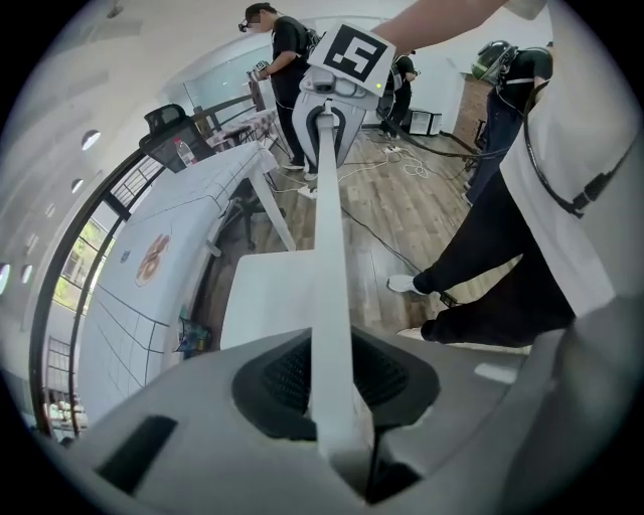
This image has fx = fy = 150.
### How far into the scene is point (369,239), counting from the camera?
Approximately 109.9 cm

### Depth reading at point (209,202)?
Approximately 31.3 cm

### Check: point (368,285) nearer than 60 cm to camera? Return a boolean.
False

